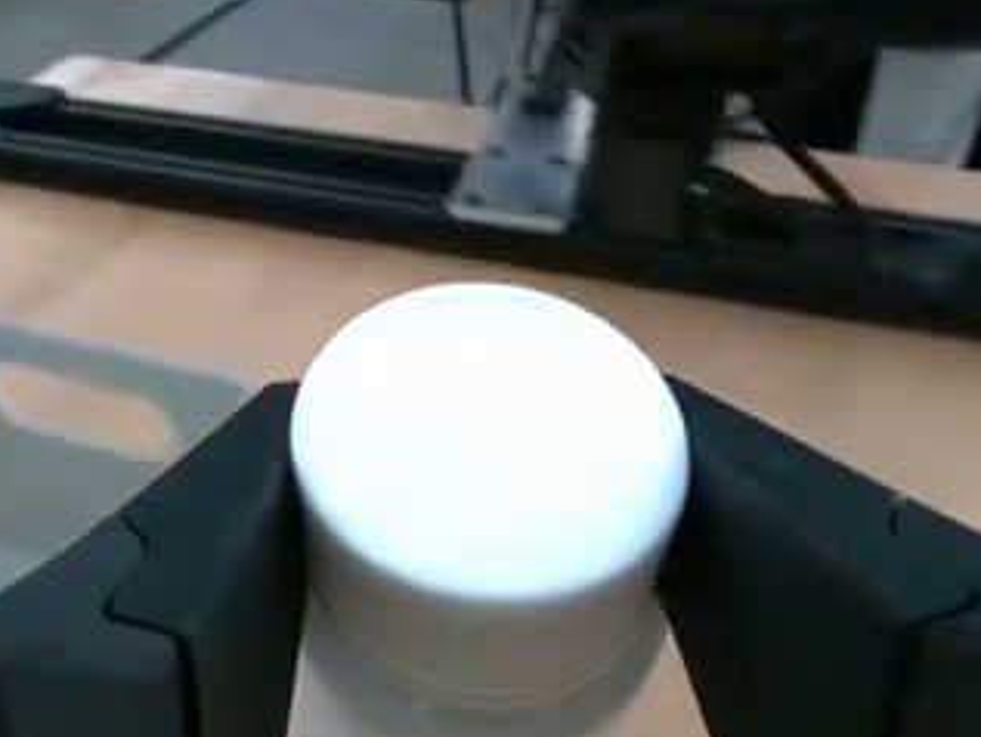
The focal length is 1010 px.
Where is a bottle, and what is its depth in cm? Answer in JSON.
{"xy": [490, 425], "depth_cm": 9.0}
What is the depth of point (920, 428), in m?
0.358
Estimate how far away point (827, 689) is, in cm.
6.7
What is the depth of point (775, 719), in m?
0.075
